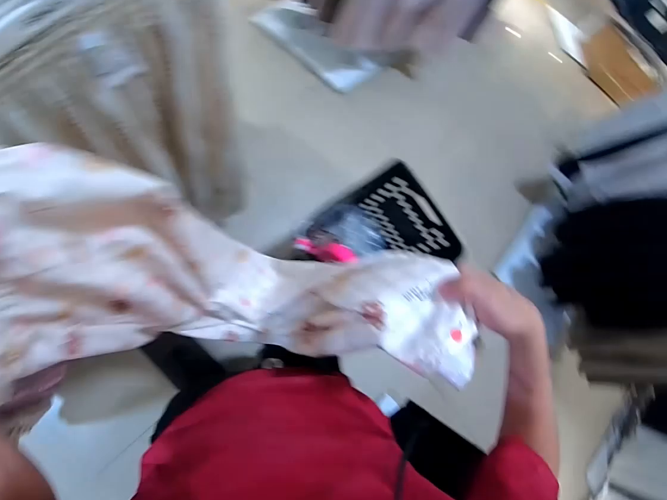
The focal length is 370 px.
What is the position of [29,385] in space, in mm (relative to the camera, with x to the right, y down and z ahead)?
(-867, 382, 731)

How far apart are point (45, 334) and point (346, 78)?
1.646 m

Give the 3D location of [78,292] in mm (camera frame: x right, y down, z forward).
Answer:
(-195, 29, 231)

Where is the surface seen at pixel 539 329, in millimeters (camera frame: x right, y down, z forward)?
(209, 69, 315)

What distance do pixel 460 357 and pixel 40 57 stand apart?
472 millimetres

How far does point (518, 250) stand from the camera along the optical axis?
1776 millimetres

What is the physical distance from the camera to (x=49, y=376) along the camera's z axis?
85.2 centimetres

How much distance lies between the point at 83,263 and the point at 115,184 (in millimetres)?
66

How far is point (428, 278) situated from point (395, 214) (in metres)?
1.023

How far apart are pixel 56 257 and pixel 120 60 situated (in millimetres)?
248

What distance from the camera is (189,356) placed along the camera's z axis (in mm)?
1277

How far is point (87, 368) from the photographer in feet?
3.453

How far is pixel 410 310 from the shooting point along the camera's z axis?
32.7 cm

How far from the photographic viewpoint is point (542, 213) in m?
1.848

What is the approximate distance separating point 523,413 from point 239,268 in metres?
0.432

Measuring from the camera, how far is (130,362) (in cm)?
116.1

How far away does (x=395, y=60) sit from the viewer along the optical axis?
5.535 ft

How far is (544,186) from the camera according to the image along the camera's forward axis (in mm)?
1874
